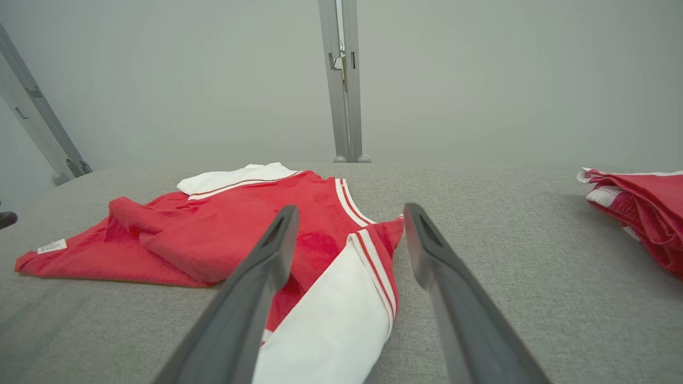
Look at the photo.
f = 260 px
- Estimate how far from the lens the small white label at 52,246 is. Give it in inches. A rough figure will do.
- 12 in
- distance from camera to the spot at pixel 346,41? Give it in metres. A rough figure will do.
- 0.60 m
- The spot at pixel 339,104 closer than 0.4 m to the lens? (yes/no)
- no
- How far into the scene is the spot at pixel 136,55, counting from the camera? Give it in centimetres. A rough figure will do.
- 70 cm
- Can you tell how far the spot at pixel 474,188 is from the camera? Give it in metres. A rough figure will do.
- 0.34 m
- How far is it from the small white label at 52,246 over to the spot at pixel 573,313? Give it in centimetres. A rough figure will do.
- 53 cm
